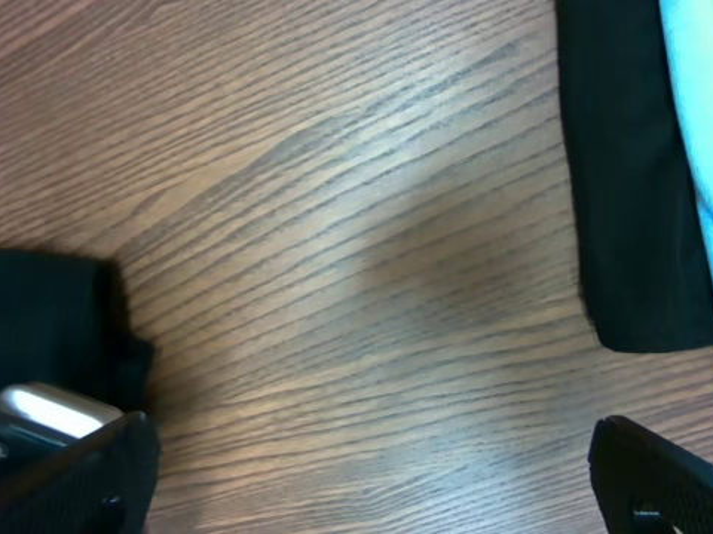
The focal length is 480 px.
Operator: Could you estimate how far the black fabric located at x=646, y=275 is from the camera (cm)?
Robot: 21.7 centimeters
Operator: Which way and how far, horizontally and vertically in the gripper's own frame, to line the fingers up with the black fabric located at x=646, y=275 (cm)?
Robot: 12.4 centimeters right, 2.3 centimeters down
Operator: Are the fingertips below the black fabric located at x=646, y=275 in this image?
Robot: yes
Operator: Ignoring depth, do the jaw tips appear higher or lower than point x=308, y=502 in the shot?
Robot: higher
